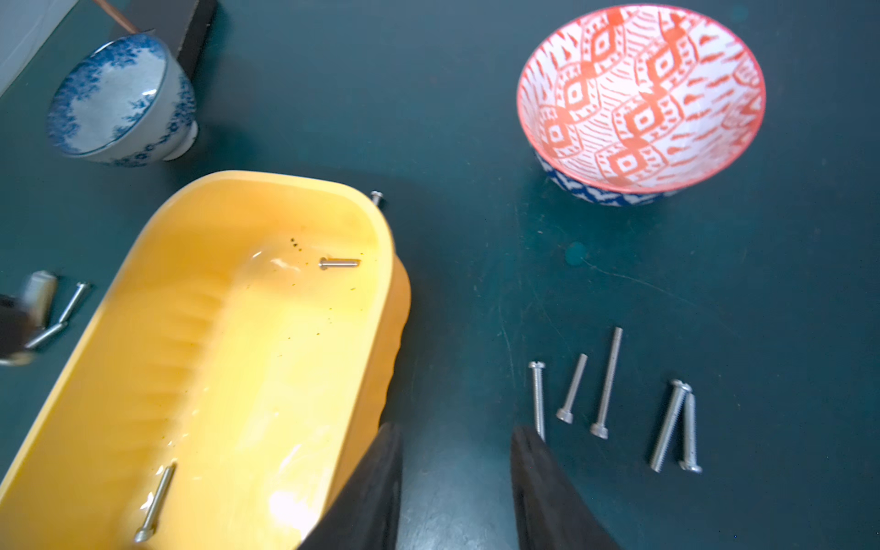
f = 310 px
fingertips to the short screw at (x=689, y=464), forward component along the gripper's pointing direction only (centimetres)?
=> Around 3.4 centimetres to go.
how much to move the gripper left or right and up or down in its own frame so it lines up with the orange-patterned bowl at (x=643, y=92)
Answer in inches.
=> Aligning the claw with the orange-patterned bowl at (x=643, y=92) in the gripper frame takes 4.9 inches right and 3.7 inches up.
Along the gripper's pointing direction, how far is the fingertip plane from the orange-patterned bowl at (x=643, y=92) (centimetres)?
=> 16.6 centimetres forward.
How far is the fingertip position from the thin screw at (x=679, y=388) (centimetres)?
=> The fingertips are 13.9 centimetres from the thin screw at (x=679, y=388).
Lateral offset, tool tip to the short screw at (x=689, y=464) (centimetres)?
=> Probably 11.8 centimetres right.
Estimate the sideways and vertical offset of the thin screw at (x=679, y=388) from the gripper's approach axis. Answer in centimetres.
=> In gripper coordinates, pointing the fingers straight at the thin screw at (x=679, y=388) calls for a shift of 12.1 centimetres right and 3.7 centimetres down.
